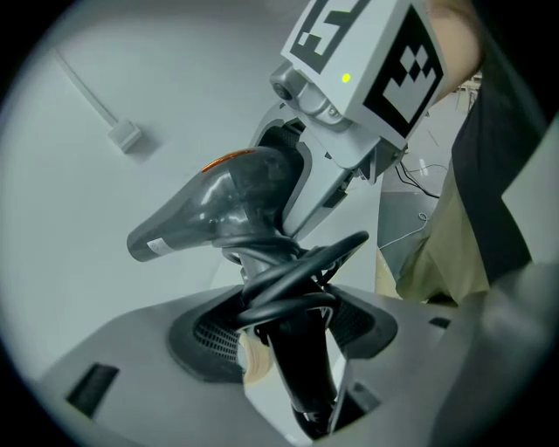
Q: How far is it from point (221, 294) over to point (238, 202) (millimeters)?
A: Best guess: 68 millimeters.
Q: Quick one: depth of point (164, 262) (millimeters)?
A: About 375 millimeters from the camera.
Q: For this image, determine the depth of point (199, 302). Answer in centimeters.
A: It's roughly 6.7 centimeters from the lens.
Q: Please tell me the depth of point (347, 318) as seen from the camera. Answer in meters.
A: Looks like 0.076 meters.
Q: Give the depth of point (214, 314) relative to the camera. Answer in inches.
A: Maybe 2.5 inches.
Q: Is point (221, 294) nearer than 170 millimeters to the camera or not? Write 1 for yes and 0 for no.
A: 1
